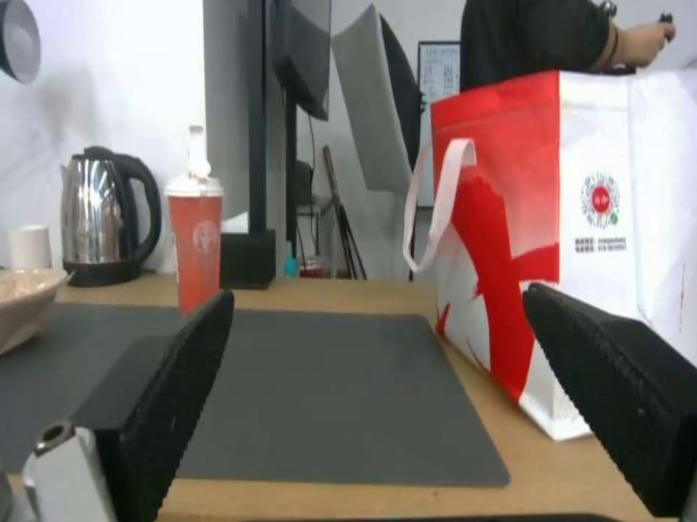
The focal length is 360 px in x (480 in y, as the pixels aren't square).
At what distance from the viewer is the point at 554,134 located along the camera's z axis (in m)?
0.364

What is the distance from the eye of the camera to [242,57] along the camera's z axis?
1.067 metres

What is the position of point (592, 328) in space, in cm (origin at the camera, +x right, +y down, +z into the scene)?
(6.4, 1.3, 9.3)

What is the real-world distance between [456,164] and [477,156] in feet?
0.079

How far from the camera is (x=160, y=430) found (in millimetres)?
80

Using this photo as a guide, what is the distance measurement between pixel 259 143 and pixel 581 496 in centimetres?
90.8

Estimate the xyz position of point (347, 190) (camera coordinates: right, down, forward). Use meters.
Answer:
(-0.013, -0.450, 3.076)

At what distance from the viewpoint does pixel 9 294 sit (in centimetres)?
56.3

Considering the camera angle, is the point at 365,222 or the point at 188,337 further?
the point at 365,222

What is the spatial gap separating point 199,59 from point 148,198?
279 millimetres

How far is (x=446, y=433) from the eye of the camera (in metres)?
0.382

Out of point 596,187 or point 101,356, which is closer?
point 596,187

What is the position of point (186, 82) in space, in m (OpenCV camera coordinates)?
(-0.394, -0.327, 0.868)

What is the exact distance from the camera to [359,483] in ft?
1.037

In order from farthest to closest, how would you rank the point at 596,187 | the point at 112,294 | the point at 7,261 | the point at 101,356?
the point at 7,261 > the point at 112,294 > the point at 101,356 > the point at 596,187

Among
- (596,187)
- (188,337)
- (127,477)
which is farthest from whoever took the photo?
(596,187)

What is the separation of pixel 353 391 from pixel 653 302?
0.339m

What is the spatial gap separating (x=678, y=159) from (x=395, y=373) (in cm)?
36.9

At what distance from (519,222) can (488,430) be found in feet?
0.569

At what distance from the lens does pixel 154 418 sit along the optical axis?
0.078 meters

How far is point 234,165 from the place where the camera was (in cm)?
104.8

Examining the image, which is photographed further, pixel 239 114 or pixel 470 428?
pixel 239 114

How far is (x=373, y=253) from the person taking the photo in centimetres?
314.6
